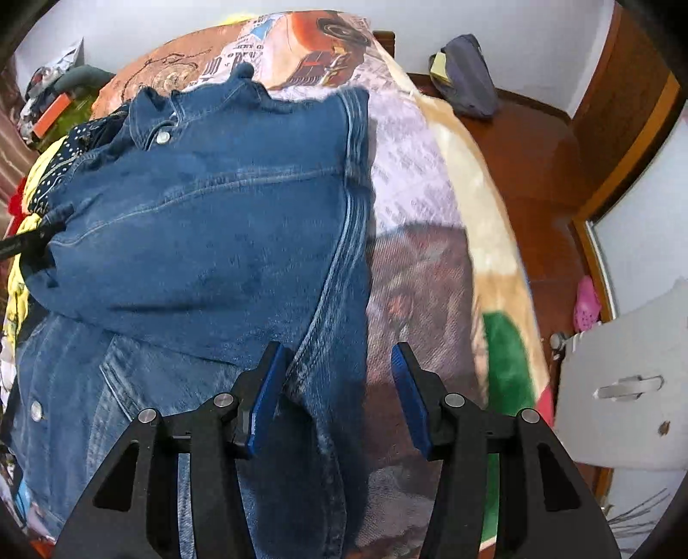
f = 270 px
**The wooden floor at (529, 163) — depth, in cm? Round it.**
90

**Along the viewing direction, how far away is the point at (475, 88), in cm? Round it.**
89

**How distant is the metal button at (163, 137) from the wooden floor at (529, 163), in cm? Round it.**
134

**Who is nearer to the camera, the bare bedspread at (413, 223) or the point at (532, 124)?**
bare bedspread at (413, 223)

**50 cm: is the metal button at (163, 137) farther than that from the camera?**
No.

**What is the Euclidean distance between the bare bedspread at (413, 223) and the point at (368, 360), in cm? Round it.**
9

